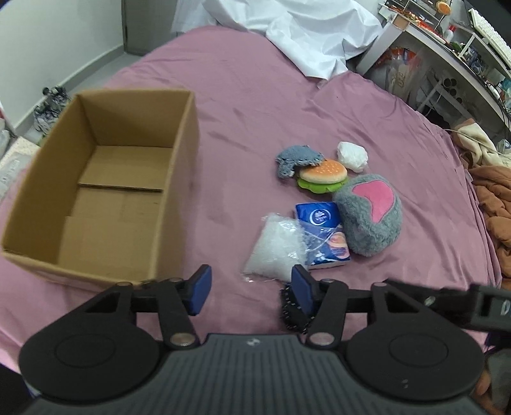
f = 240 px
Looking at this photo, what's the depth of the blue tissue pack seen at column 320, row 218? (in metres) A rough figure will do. 0.25 m
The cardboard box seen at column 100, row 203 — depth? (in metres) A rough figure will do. 0.24 m
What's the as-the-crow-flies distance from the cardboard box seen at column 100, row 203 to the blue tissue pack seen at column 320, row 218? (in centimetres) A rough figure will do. 25 cm
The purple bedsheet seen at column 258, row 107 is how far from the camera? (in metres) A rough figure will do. 0.36 m
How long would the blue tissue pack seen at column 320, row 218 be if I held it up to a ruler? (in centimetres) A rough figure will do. 7 cm
